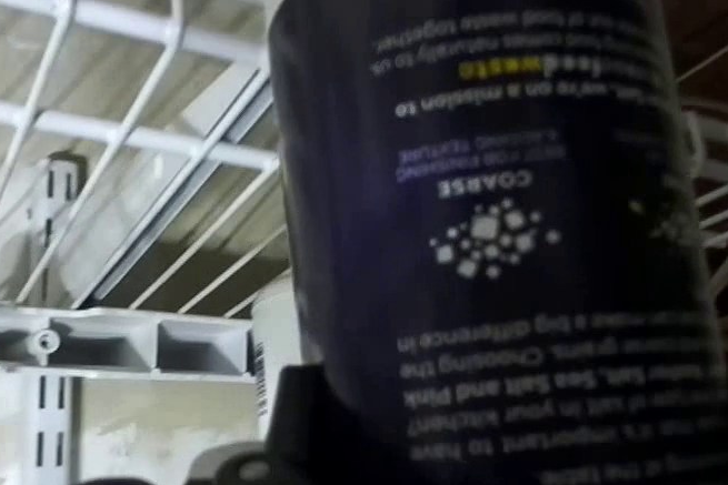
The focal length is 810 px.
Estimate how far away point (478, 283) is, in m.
0.124
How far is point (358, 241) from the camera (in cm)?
13.3
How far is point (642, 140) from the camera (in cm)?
13.3
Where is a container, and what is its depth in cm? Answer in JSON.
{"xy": [496, 203], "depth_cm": 12.6}
